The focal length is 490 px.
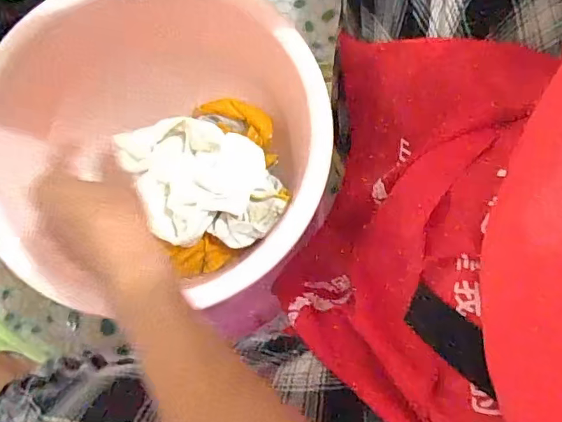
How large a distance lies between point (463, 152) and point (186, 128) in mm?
327

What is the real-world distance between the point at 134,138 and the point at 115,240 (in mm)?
324

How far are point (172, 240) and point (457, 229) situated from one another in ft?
1.020

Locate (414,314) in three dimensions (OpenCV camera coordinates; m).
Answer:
(0.100, 0.077, 0.365)

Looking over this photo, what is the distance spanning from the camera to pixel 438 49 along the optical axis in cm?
42.5

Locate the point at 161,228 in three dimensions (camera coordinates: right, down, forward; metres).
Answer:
(-0.135, 0.020, 0.553)

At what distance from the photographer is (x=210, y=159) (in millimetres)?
564

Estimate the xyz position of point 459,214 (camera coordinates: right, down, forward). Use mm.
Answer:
(136, 3, 374)

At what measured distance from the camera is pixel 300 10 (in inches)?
35.20

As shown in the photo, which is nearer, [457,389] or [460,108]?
[457,389]

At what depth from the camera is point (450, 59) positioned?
423 millimetres

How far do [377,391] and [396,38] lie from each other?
0.305 m

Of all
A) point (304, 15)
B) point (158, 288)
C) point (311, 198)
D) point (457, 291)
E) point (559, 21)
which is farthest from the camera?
point (304, 15)

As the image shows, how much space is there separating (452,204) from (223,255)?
295 millimetres

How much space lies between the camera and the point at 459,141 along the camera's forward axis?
418 millimetres

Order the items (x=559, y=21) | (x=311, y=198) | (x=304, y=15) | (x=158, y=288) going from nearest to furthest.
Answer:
(x=158, y=288) < (x=559, y=21) < (x=311, y=198) < (x=304, y=15)

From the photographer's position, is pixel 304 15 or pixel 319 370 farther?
pixel 304 15

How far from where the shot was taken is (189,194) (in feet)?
1.772

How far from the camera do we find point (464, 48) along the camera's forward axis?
1.366ft

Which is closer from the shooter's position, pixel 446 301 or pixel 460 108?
pixel 446 301

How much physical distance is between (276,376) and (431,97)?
0.279 metres

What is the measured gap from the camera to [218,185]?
1.758ft

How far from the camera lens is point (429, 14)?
1.380 ft
